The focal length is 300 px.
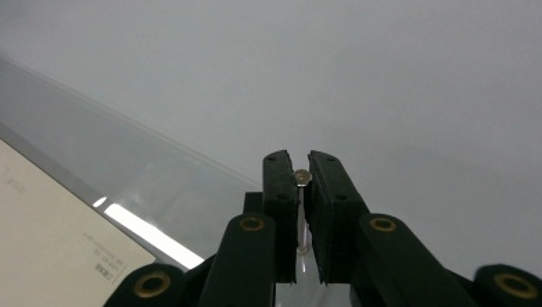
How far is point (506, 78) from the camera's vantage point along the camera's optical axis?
0.497 feet

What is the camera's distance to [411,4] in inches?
7.06

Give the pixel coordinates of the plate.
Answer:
(132,171)

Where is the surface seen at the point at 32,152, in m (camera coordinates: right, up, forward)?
(-0.152, 0.001, 0.191)

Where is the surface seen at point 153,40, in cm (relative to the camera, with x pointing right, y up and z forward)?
(-8.1, 7.7, 20.8)

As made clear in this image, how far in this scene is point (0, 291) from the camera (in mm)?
158

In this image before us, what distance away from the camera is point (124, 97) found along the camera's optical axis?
194 millimetres

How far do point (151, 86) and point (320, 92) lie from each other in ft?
0.352

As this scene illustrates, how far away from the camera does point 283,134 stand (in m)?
0.163

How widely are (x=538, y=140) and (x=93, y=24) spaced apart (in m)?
0.288

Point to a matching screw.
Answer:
[302, 177]

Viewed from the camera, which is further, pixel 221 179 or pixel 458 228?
pixel 221 179

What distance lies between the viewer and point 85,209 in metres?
0.167

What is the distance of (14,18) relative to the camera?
24.8cm

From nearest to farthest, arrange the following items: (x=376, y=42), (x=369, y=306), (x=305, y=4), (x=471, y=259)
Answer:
(x=369, y=306) → (x=471, y=259) → (x=376, y=42) → (x=305, y=4)

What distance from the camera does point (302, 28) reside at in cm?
18.8

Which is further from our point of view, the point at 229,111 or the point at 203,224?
the point at 229,111

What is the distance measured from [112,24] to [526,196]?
0.272 metres

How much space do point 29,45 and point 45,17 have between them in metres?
0.028
